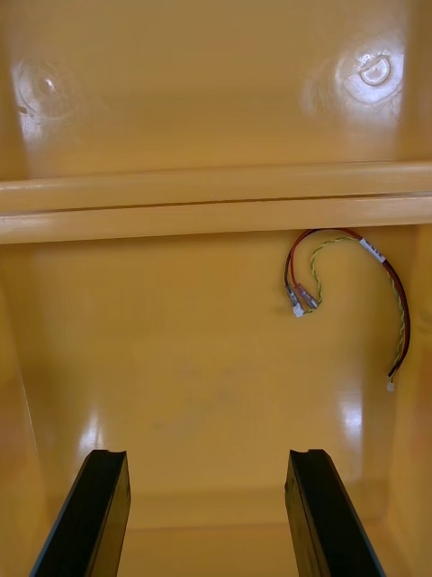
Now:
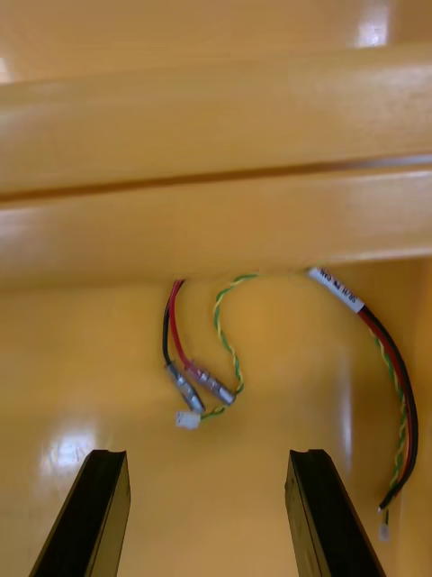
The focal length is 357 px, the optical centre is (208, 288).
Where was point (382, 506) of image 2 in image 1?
[389, 375]
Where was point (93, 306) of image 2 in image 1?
[252, 253]
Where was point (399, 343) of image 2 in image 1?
[402, 281]
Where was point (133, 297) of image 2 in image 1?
[273, 249]
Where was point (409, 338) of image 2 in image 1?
[407, 279]
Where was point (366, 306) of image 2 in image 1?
[386, 260]
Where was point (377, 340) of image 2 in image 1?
[391, 279]
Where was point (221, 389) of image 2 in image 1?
[312, 299]
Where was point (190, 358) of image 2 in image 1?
[297, 282]
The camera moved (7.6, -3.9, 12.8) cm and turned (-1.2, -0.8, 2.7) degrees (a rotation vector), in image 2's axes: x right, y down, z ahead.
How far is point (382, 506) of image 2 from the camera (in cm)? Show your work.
Match in image 1: (389, 375)
Lens distortion: small
With the camera's turn undone = (389, 375) rotated by (1.2, 0.8, -2.7) degrees = (398, 359)
Shift in y = 359 - 506 = -147 px
Pixels from centre = 359 - 288 = 71 px
Depth = (focal length · move down - pixels from centre · move ahead) / shift = (357 · (-3.9) - 71 · 12.8) / (-147) = (-1392.3 - 908.8) / (-147) = -2301.1 / (-147) = 15.7 cm
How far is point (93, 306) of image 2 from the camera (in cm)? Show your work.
Match in image 1: (252, 253)
Lens distortion: small
With the camera's turn undone = (252, 253) rotated by (1.2, 0.8, -2.7) degrees = (255, 243)
Shift in x = 255 - 93 = 162 px
Pixels from centre = 255 - 208 = 47 px
Depth = (focal length · move right - pixels from centre · move ahead) / shift = (357 · 7.6 - 47 · 12.8) / 162 = (2713.2 - 601.6) / 162 = 2111.6 / 162 = 13.0 cm
